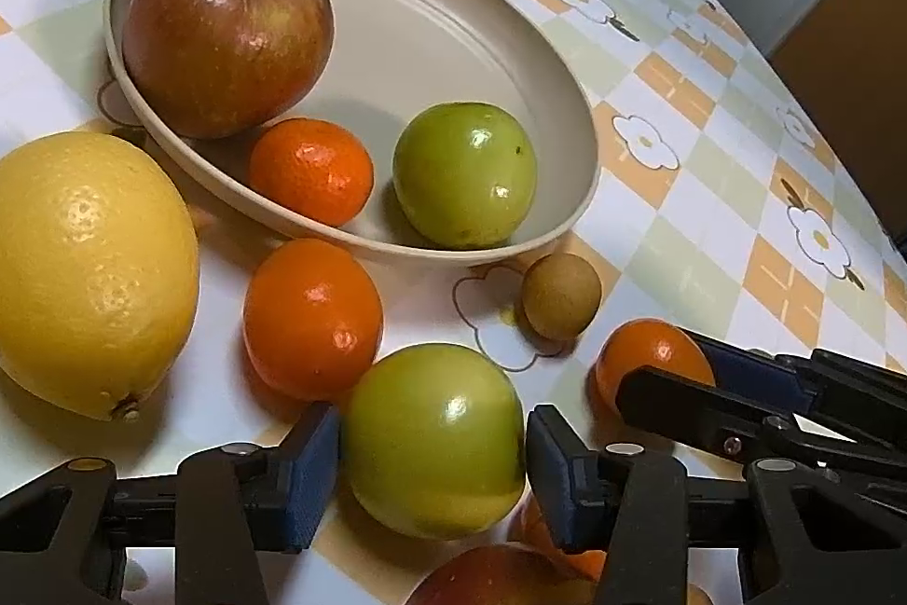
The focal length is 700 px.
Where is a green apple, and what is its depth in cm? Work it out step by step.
Pixel: (461, 160)
Opposite edges: (464, 103), (464, 248)
Size in the image = 248 - 103 = 145 px
True size ≈ 4.5 cm
Depth = focal length * true size / size in the image = 700 * 4.5 / 145 = 21.7 cm
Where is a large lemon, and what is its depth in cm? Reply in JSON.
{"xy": [78, 240], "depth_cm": 12.5}
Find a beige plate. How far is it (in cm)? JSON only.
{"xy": [420, 34], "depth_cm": 30.3}
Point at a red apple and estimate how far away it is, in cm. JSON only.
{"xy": [228, 34], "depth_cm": 17.5}
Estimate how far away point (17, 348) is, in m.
0.12
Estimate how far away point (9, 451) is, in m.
0.14
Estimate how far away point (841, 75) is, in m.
0.77
